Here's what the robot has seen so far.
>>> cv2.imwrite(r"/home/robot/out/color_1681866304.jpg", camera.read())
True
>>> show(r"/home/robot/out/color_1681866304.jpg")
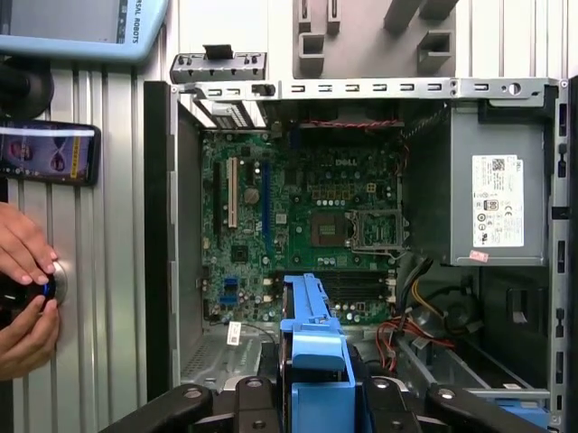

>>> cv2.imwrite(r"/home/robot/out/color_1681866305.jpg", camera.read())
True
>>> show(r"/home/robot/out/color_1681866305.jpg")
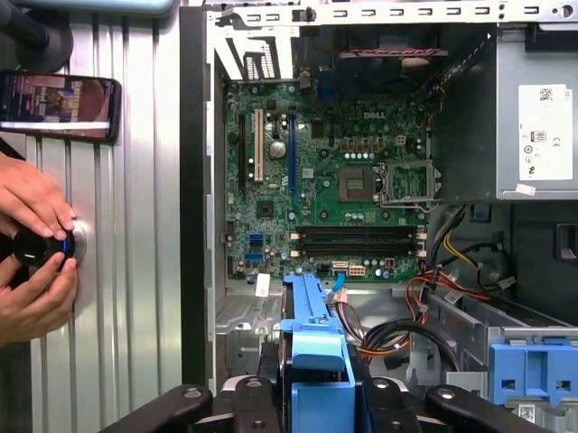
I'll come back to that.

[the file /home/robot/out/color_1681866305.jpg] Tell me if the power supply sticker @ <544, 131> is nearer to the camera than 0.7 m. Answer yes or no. yes
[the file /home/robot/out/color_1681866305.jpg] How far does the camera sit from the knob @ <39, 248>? 0.423 m
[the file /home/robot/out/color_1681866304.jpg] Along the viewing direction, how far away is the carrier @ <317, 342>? 0.120 m
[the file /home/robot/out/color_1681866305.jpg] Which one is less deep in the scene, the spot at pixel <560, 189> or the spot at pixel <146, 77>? the spot at pixel <560, 189>
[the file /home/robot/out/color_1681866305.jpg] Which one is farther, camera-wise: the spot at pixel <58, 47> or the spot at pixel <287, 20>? the spot at pixel <58, 47>
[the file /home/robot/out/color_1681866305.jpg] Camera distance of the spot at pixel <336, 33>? 0.294 m
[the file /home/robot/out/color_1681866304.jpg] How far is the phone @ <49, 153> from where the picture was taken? 0.466 m
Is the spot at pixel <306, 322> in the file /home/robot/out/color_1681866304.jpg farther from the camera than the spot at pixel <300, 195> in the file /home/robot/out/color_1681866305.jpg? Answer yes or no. no
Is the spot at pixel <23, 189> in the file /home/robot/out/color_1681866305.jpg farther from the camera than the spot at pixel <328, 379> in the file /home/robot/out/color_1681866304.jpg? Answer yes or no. yes
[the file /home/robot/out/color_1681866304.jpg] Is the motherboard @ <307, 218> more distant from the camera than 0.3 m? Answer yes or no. yes
